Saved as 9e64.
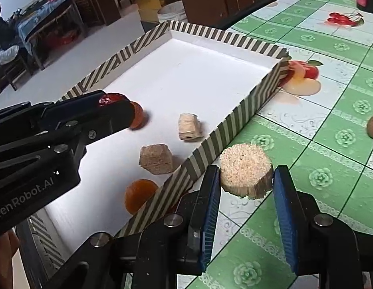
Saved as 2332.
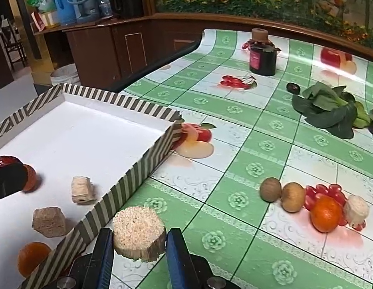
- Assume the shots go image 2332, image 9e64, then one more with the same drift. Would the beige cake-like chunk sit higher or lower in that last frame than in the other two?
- higher
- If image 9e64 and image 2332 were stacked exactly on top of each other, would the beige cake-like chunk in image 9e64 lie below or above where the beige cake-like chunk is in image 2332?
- above
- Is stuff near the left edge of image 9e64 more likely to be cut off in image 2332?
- yes
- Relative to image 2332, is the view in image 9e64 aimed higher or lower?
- lower
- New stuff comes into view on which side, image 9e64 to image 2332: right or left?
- right
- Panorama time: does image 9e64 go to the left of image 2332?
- yes
